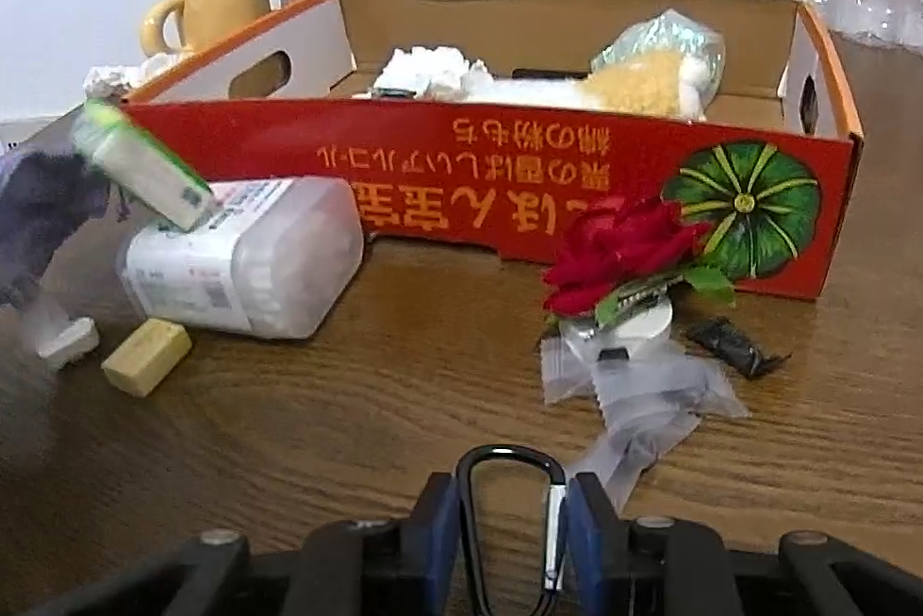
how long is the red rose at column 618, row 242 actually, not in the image around 4.9 cm
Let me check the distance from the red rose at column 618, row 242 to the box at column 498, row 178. around 6.4 cm
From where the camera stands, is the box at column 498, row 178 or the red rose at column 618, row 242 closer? the red rose
